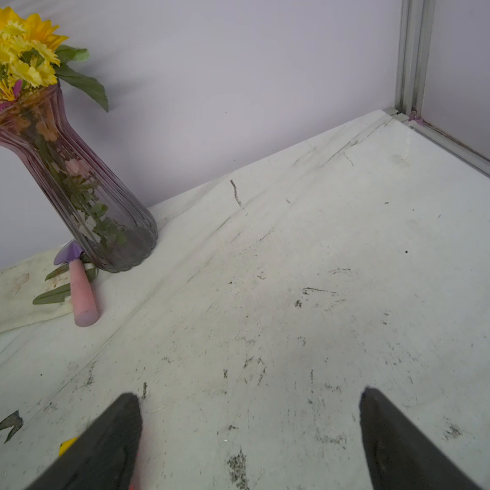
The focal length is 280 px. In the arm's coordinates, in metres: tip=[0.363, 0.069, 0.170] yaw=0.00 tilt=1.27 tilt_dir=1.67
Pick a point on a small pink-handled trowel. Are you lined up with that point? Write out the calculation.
Small pink-handled trowel: pixel (84, 307)
Where the gripper would land if lowered vertically: (314, 478)
Offset right in the picture: about -0.244 m
Offset up in the picture: about 0.162 m
Picture right, in the arm's axes = (cos(yaw), sin(yaw)) = (cos(0.00), sin(0.00)) = (1.000, 0.000)
Picture up, in the arm's axes = (-sin(yaw), cos(yaw)) = (0.000, 1.000)
Move = offset right * picture right + offset up * picture up = -0.244 * (1.000, 0.000) + 0.162 * (0.000, 1.000) = (-0.244, 0.162) m
Goal = tip + move = (0.363, 0.069) + (-0.244, 0.162) = (0.119, 0.231) m
Distance to move = sqrt((-0.244)^2 + 0.162^2) = 0.293 m
Lined up (within 0.02 m)? 0.293 >= 0.02, so no
